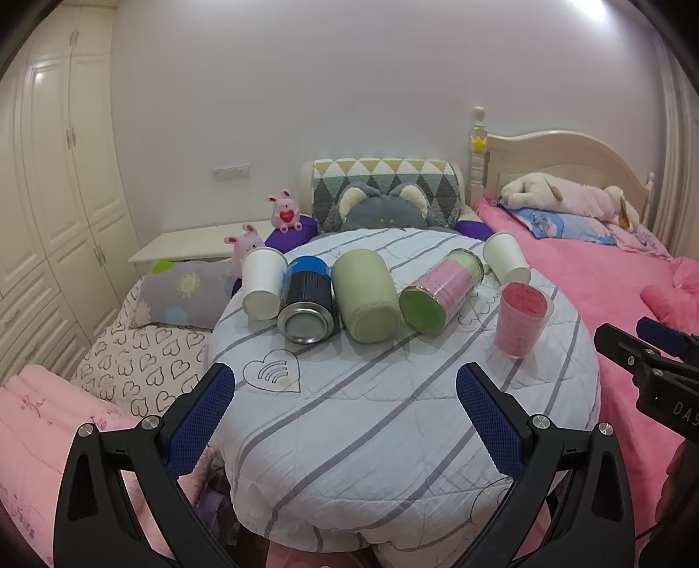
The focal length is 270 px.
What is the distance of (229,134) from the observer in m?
1.15

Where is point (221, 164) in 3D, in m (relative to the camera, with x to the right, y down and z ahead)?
(-0.665, -0.663, 1.252)

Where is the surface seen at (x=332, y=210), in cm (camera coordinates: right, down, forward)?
(-4.5, -32.1, 110.1)

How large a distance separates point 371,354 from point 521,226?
1.05 metres

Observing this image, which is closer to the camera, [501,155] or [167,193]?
[501,155]

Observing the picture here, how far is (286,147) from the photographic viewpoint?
1196 mm

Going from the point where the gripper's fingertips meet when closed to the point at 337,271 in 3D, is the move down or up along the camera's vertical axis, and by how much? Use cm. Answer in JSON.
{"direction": "up", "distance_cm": 5.3}

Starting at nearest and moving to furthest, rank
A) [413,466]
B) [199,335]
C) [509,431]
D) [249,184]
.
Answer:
1. [509,431]
2. [413,466]
3. [199,335]
4. [249,184]

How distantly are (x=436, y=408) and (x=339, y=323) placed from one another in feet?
0.52

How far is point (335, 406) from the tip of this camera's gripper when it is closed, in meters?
0.13

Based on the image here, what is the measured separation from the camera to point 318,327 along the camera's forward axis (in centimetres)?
29.1

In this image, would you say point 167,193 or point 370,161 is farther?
point 167,193

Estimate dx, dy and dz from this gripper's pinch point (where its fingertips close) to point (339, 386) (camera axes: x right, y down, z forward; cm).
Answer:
(-0.3, 6.3, 12.2)

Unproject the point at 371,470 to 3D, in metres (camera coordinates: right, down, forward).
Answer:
(0.022, 0.146, 0.177)

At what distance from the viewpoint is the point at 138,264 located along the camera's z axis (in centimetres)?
120.0

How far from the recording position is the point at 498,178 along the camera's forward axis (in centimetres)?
113.0

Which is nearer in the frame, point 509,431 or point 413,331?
point 509,431

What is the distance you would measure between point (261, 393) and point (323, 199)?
99.3cm

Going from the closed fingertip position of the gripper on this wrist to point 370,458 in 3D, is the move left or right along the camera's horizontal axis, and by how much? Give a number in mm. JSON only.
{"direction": "right", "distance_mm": 22}

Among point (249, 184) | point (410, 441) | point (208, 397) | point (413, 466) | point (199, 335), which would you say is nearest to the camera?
point (208, 397)

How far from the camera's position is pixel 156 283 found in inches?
39.61

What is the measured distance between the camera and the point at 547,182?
3.072ft

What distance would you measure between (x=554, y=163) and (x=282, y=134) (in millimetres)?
1461

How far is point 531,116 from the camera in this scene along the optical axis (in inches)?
36.74

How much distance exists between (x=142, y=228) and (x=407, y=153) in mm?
1790

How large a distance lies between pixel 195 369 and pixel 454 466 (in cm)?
87.2

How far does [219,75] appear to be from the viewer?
949 mm
